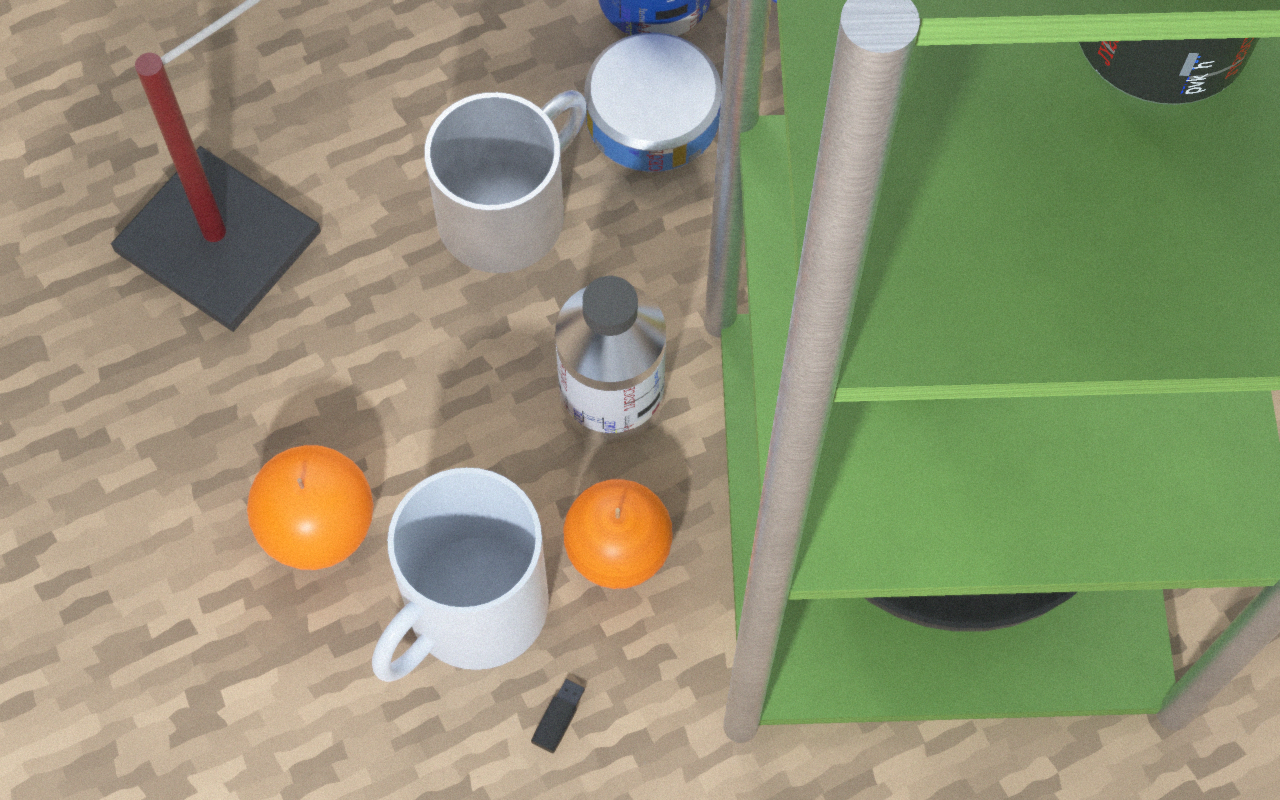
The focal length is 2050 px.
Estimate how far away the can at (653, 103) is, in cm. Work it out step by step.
True span ≈ 8.8 cm
Endpoints: (653, 33), (653, 171)
Span in pixels = 171 - 33 = 138 px
Depth = focal length × true span / span in pixels = 2050 × 8.8 / 138 = 130.7 cm
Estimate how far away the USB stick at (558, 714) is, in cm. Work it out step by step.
True span ≈ 4.0 cm
Endpoints: (542, 747), (575, 683)
Span in pixels = √((575 - 542)² + (747 - 683)²) = 72 px
Depth = focal length × true span / span in pixels = 2050 × 4.0 / 72 = 113.9 cm
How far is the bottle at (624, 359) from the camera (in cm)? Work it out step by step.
True span ≈ 5.9 cm
Endpoints: (557, 359), (664, 359)
Span in pixels = 664 - 557 = 107 px
Depth = focal length × true span / span in pixels = 2050 × 5.9 / 107 = 113.0 cm
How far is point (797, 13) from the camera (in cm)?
77.4
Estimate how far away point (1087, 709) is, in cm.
113.0
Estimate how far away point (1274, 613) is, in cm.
94.7
